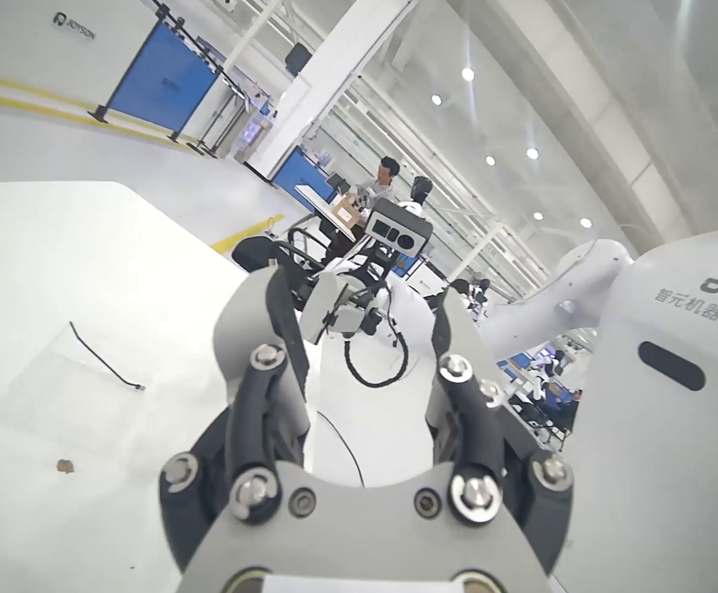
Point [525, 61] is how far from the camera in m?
3.73 metres

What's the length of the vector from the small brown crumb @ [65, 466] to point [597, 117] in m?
5.39 metres

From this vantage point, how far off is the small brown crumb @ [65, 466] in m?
0.23 metres

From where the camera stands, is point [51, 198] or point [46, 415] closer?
point [46, 415]

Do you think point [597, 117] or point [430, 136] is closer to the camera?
point [597, 117]

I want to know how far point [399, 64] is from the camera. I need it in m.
4.78 metres

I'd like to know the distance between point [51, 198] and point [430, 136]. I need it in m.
5.96 metres

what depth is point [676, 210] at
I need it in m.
4.08 metres

